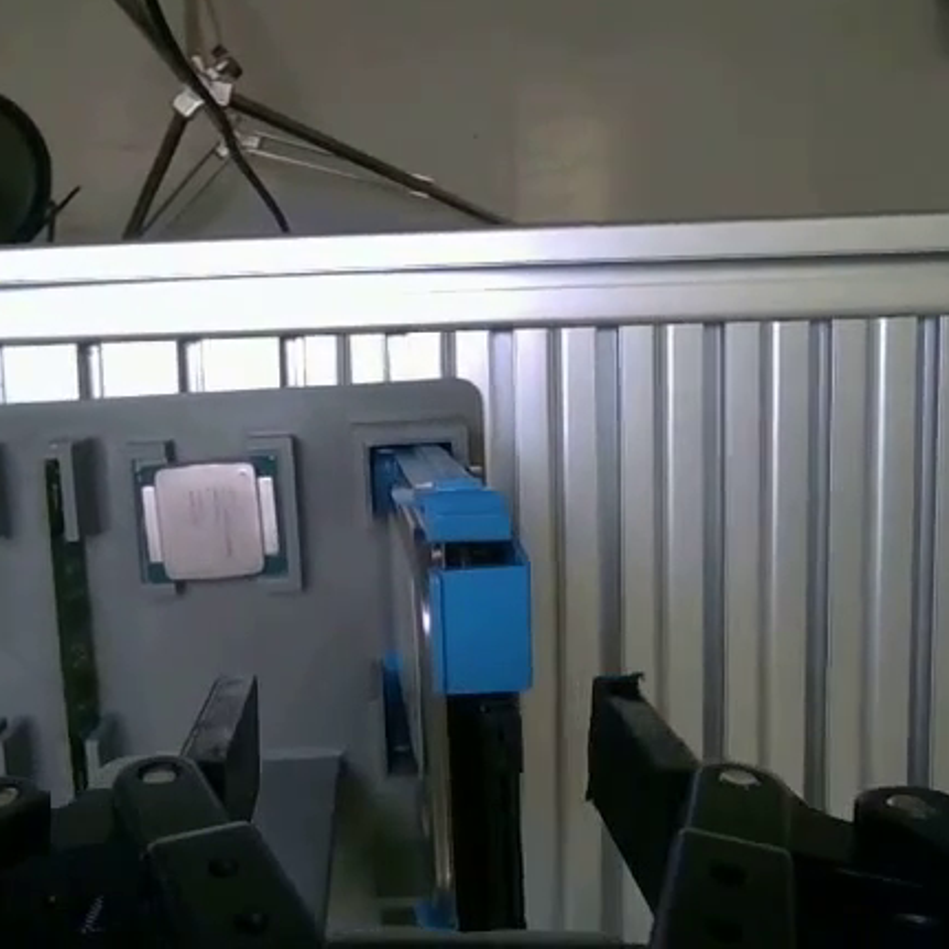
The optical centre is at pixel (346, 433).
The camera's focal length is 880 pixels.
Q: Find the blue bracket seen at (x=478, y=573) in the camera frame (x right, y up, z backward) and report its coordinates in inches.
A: (1.0, -1.1, -7.1)
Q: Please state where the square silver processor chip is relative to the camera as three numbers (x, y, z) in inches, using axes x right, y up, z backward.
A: (-2.1, -1.4, -12.7)
